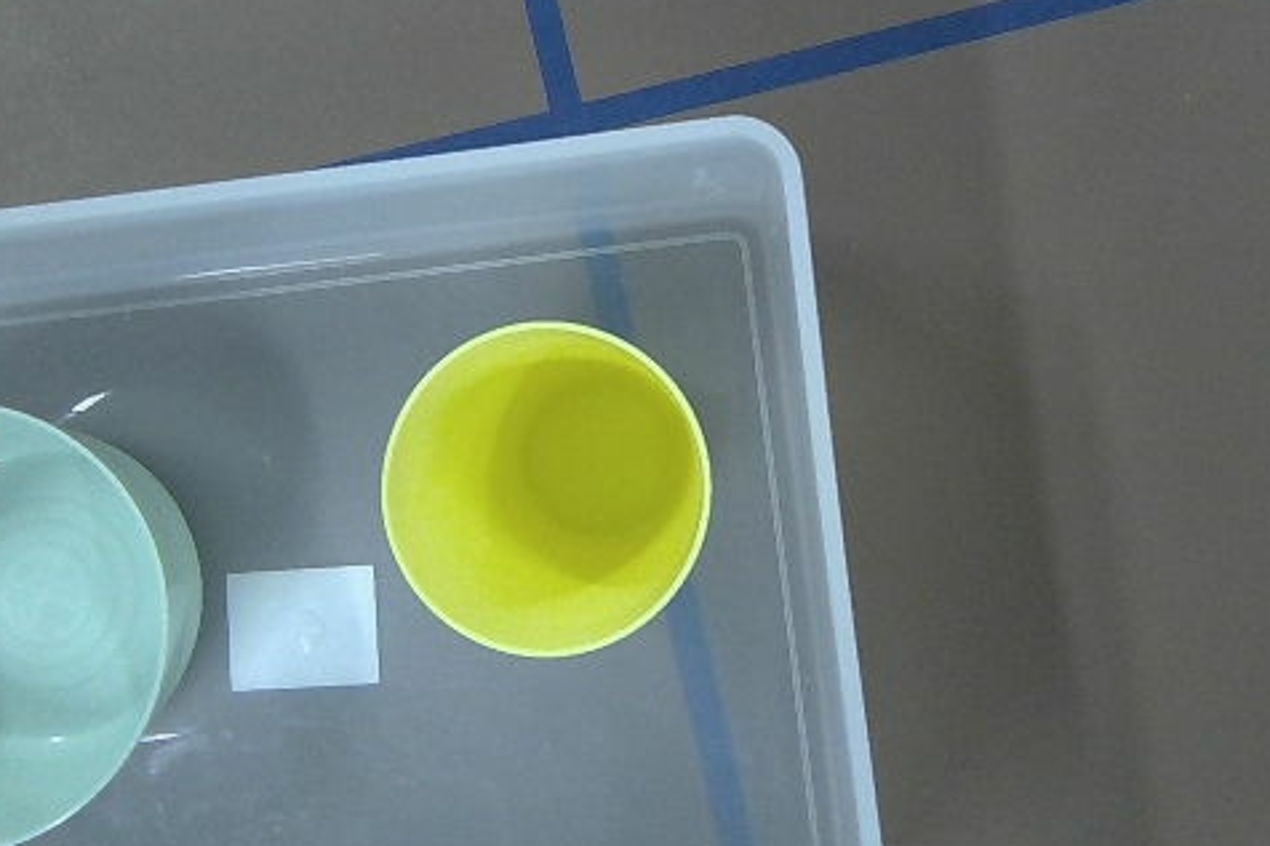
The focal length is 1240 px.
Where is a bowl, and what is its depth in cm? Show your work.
Pixel: (12, 628)
Edges: (40, 423), (40, 833)
Span in the image = 833 - 423 = 410 px
Real span ≈ 11.5 cm
Distance = focal length × real span / span in the image = 1240 × 11.5 / 410 = 34.8 cm
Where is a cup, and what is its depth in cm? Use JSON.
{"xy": [548, 487], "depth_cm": 36.5}
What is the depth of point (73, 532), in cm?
37.2
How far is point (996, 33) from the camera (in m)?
0.37
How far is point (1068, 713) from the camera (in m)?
0.36
